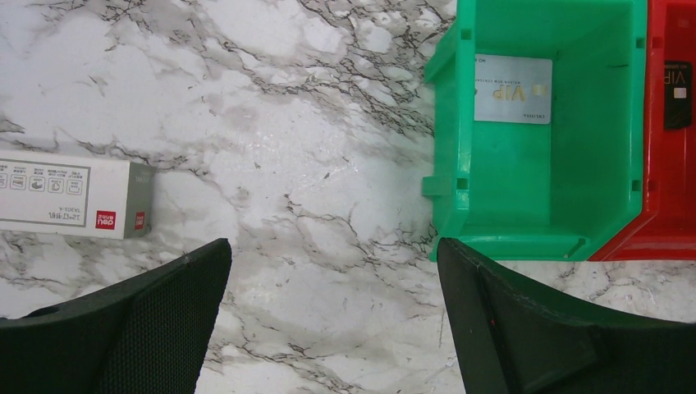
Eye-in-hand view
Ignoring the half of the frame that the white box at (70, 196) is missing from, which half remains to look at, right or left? left
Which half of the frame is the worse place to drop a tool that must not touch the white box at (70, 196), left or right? left
